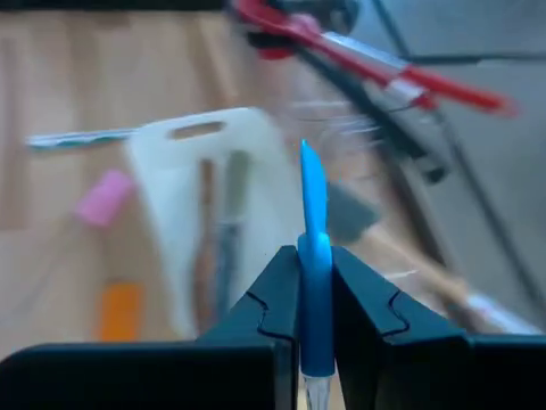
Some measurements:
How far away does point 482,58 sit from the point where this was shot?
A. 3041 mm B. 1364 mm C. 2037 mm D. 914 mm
C
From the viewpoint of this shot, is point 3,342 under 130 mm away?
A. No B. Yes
A
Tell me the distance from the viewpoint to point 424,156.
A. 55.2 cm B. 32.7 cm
B
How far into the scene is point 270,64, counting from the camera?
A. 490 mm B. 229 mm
A
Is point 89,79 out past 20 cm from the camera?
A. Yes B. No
A
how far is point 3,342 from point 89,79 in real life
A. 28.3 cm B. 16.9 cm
A
